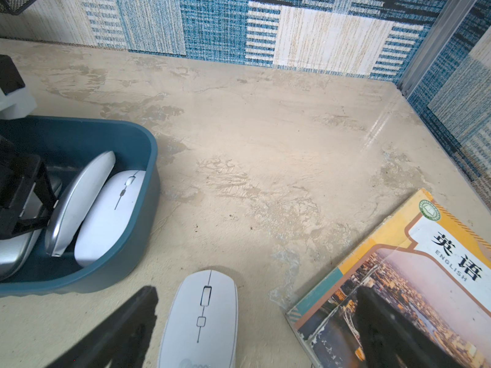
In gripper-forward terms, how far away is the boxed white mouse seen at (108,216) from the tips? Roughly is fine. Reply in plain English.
11 cm ahead.
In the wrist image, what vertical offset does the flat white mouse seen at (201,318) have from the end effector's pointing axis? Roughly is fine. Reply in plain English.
The flat white mouse seen at (201,318) is 8 cm down.
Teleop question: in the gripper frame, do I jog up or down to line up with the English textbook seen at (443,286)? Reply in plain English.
In the end effector's frame, the vertical direction toward the English textbook seen at (443,286) is down.
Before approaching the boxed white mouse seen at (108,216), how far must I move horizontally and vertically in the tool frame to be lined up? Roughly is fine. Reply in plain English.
The in-plane displacement from the gripper axis to the boxed white mouse seen at (108,216) amounts to 15 cm to the left and 3 cm down.
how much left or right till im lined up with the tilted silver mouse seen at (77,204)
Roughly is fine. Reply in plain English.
Best guess: 17 cm to the left.
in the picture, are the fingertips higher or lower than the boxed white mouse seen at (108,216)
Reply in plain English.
In the picture, the fingertips appear lower than the boxed white mouse seen at (108,216).
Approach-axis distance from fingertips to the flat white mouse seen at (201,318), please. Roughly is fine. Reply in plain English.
About 4 cm.
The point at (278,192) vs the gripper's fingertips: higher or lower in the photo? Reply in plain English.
In the photo, the point at (278,192) appears higher than the gripper's fingertips.
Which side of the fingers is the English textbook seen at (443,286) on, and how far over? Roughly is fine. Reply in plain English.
Just about 20 cm to the right.
